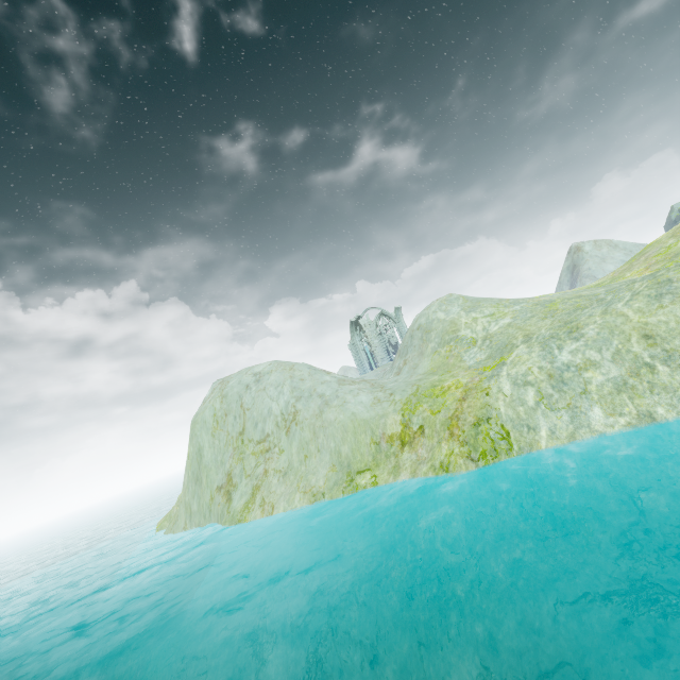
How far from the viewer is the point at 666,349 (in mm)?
10367

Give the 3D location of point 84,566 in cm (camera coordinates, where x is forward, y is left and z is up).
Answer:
(3431, 2579, -2289)

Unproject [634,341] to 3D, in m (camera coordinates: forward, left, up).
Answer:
(11.05, -9.59, -0.05)

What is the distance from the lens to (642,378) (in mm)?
10344

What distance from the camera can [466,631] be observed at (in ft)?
28.2

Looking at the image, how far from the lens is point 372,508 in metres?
13.1

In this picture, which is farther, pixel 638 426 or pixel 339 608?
pixel 339 608

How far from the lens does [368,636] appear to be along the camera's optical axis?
9727 mm

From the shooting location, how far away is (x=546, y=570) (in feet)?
27.8

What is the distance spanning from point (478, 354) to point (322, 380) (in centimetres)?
879

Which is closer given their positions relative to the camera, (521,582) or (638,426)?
(521,582)

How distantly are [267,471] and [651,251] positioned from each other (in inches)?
1071

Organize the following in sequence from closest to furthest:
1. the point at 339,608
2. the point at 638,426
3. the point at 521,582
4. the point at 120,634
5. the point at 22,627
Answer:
the point at 521,582 → the point at 638,426 → the point at 339,608 → the point at 120,634 → the point at 22,627

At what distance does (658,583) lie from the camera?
23.0 ft

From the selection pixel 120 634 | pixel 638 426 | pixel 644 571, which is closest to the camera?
pixel 644 571

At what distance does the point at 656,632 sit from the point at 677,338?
8.08 m

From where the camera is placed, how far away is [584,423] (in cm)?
1056

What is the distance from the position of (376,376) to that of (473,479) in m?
19.9

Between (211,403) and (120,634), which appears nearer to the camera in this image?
(120,634)

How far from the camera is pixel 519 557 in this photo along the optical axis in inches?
357

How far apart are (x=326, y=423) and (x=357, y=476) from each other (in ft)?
10.7

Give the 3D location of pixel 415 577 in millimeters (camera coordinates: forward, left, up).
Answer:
(10195, -2278, -7121)

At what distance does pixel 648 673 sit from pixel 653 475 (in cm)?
454
